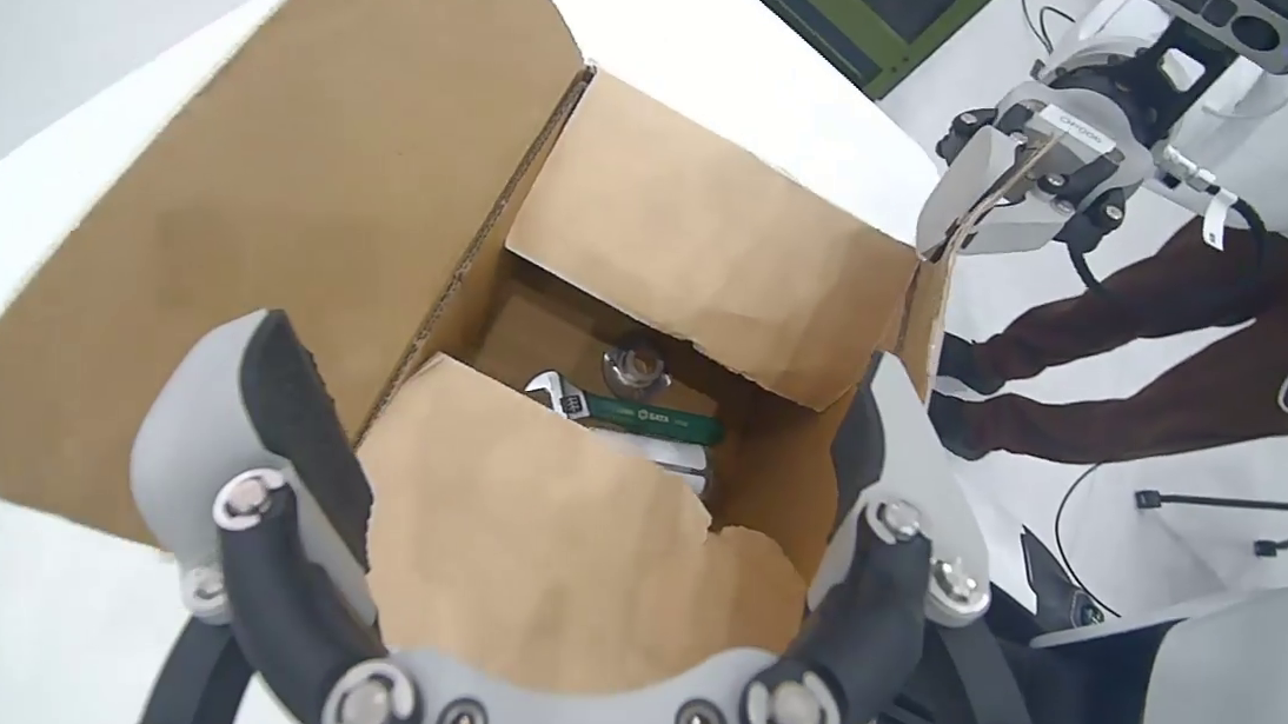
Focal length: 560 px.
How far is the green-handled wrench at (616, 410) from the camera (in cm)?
42.0
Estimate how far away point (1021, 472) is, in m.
1.327
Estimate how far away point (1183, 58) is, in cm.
24.8
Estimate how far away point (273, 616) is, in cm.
6.5
